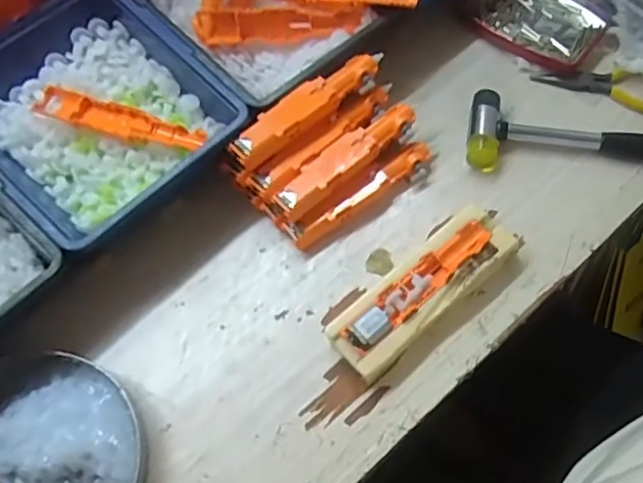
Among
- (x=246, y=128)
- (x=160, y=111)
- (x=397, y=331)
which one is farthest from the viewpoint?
(x=160, y=111)

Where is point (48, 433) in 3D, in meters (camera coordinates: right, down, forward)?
(-0.154, 0.114, 0.398)

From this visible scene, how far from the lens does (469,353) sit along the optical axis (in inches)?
15.44

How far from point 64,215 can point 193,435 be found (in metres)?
0.170

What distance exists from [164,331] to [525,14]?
38.9 cm

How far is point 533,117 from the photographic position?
453 millimetres

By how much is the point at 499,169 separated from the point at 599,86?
11.8cm

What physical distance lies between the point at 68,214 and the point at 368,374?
8.95 inches

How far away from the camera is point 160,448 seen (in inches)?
15.95

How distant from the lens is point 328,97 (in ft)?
1.426

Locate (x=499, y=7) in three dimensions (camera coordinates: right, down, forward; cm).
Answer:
(15.9, -20.7, 51.5)

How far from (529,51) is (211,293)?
1.035 ft

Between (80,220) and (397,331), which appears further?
(80,220)

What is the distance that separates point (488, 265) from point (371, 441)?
0.450 feet

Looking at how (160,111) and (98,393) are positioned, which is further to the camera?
(160,111)

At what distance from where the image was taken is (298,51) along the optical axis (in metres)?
0.482

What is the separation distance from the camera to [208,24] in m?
0.482

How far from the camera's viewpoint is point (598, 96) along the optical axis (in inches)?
18.05

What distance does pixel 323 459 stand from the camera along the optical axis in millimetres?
381

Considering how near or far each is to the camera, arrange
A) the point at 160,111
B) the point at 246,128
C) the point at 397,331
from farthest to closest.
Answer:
the point at 160,111 → the point at 246,128 → the point at 397,331

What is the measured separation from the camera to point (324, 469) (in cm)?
37.8

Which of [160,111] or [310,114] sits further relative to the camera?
[160,111]

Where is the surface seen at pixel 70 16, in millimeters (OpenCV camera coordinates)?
(-171, -161, 487)
